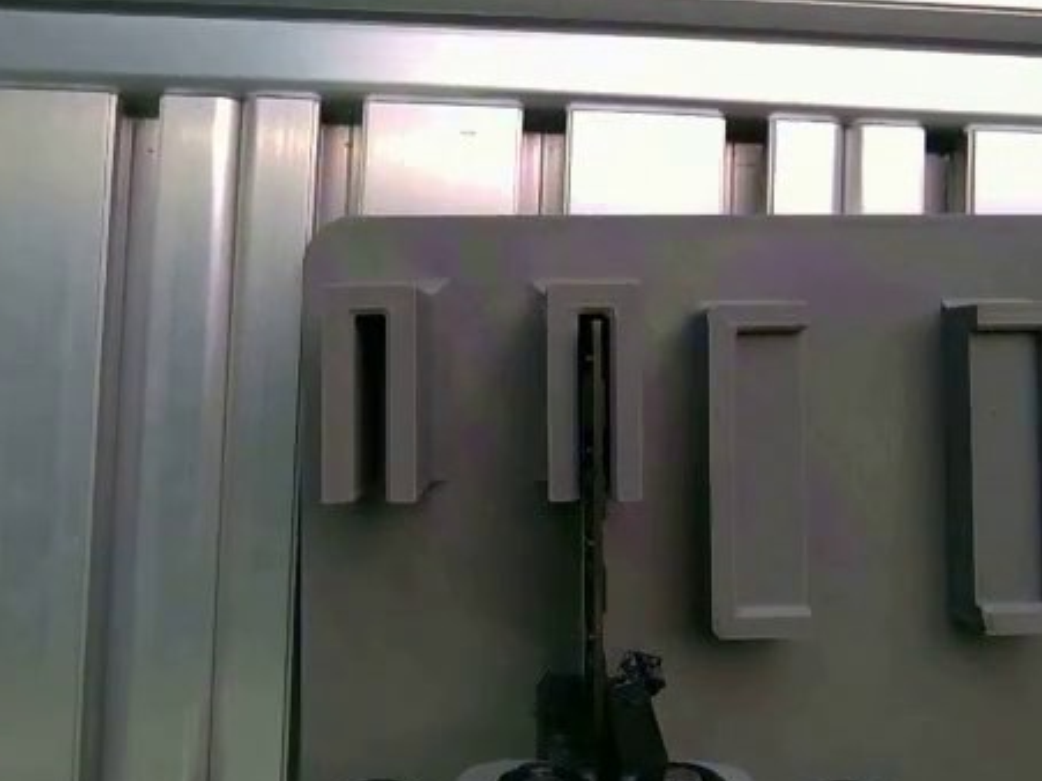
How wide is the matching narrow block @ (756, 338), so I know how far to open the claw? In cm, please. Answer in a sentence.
The real-world width of the matching narrow block @ (756, 338) is close to 1.8 centimeters.
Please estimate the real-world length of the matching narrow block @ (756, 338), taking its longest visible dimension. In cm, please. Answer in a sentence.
The length of the matching narrow block @ (756, 338) is about 5.8 centimeters.
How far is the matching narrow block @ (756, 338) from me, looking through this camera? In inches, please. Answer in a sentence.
The depth of the matching narrow block @ (756, 338) is 6.4 inches.
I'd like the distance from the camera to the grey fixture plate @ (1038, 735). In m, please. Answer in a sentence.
The estimated depth of the grey fixture plate @ (1038, 735) from the camera is 0.169 meters.
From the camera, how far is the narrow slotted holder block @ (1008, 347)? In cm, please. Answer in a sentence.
The narrow slotted holder block @ (1008, 347) appears at a camera distance of 16.2 centimeters.
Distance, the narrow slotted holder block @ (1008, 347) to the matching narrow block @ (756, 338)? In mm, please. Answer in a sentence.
The distance of the narrow slotted holder block @ (1008, 347) from the matching narrow block @ (756, 338) is about 45 millimeters.
